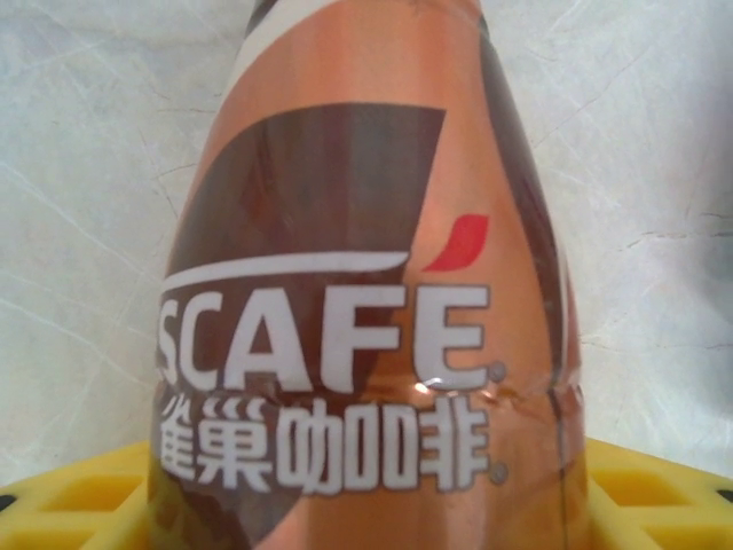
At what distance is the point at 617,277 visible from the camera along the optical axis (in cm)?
10.5

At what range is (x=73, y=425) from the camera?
9.0cm

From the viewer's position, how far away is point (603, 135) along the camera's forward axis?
104 millimetres

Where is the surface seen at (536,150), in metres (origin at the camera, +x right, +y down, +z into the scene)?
(0.040, -0.029, 0.102)

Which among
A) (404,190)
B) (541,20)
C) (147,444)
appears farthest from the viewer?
(541,20)

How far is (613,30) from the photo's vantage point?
0.340ft

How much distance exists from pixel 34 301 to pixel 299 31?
73 millimetres

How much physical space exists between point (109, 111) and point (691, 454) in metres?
0.15

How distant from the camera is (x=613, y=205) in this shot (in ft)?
0.34

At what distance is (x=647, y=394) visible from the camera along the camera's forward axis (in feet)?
0.35

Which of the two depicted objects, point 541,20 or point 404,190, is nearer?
point 404,190

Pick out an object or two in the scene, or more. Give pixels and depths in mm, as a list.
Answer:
- brown coffee bottle (367, 288): 55 mm

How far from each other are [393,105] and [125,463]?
69 millimetres

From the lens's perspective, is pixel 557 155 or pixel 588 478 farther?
pixel 557 155

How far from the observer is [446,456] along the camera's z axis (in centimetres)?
5.2

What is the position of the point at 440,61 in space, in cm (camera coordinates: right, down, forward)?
(1.2, -3.1, 6.4)

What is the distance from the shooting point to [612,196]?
10.4 cm

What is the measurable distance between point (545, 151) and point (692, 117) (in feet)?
0.13
